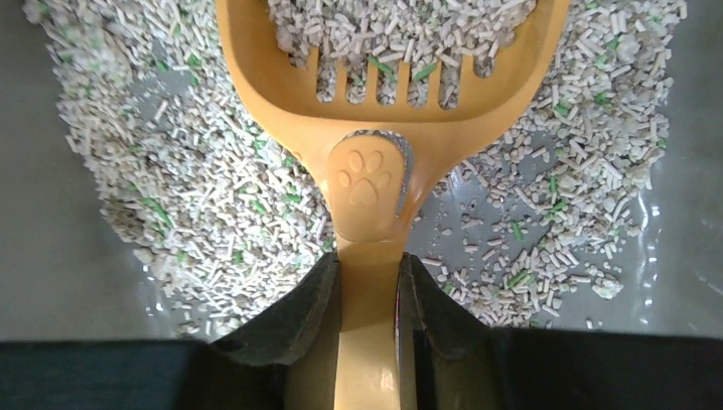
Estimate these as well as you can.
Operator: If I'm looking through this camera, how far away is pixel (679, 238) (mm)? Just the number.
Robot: 162
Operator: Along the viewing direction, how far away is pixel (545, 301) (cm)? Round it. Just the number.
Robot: 18
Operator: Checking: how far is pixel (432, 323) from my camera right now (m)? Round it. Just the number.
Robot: 0.09
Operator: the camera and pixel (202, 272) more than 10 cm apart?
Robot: yes
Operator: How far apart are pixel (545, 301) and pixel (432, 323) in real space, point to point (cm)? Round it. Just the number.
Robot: 12
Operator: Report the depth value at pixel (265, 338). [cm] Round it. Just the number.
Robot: 8
